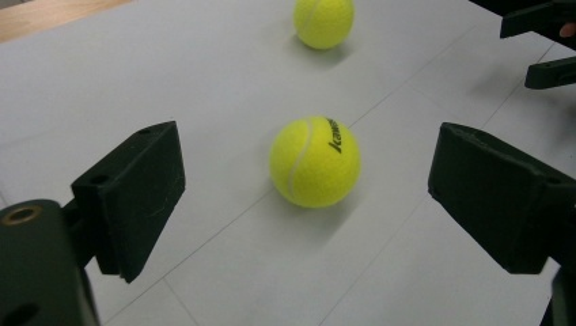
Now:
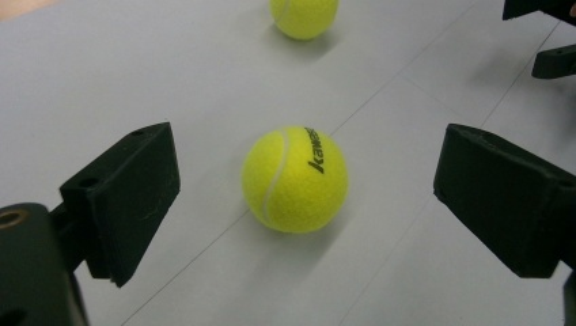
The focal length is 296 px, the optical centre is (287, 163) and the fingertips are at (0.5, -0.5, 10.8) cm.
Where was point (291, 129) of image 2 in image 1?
[314, 118]
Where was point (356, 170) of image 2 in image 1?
[366, 162]
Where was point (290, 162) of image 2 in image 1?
[314, 142]
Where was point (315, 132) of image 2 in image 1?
[334, 121]
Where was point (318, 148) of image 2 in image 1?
[337, 133]
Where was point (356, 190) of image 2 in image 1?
[366, 179]
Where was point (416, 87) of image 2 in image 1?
[421, 94]
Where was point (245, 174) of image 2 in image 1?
[273, 154]
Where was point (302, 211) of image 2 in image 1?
[322, 184]
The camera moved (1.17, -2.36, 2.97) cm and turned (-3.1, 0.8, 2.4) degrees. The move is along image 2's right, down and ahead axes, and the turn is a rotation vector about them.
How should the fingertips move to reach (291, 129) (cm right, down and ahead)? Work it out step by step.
Same point in image 1: (314, 118)
Lens distortion: small
With the camera's turn undone = (314, 118) rotated by (3.1, -0.8, -2.4) degrees = (308, 101)
Disparity in y = 101 − 129 = -28 px
Pixels from centre = 101 − 163 = -62 px
Depth = (focal length × move down − pixels from centre × move ahead) ÷ disparity = (296 × (-2.36) − (-62) × 2.97) ÷ (-28) = (-698.56 − (-184.14)) ÷ (-28) = -514.42 ÷ (-28) = 18.4 cm
Right of the camera = (x − centre x) × depth ÷ focal length = (291 − 287) × 18.4 ÷ 296 = 0.2 cm
Down from the camera = (y − centre y) × depth ÷ focal length = (129 − 163) × 18.4 ÷ 296 = -2.1 cm
Offset = (right, down, depth) − fingertips = (0.2, -2.1, 18.4) − (0.5, -0.5, 10.8) = (-0.3, -1.6, 7.6) cm
Between the fingers? no
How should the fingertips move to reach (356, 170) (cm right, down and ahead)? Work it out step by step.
Same point in image 1: (366, 162)
Lens distortion: small
With the camera's turn undone = (366, 162) rotated by (3.1, -0.8, -2.4) degrees = (361, 143)
Disparity in y = 143 − 170 = -27 px
Pixels from centre = 143 − 163 = -20 px
Depth = (focal length × move down − pixels from centre × move ahead) ÷ disparity = (296 × (-2.36) − (-20) × 2.97) ÷ (-27) = (-698.56 − (-59.4)) ÷ (-27) = -639.16 ÷ (-27) = 23.7 cm
Right of the camera = (x − centre x) × depth ÷ focal length = (356 − 287) × 23.7 ÷ 296 = 5.5 cm
Down from the camera = (y − centre y) × depth ÷ focal length = (170 − 163) × 23.7 ÷ 296 = 0.6 cm
Offset = (right, down, depth) − fingertips = (5.5, 0.6, 23.7) − (0.5, -0.5, 10.8) = (5.0, 1.1, 12.9) cm
Between the fingers? no
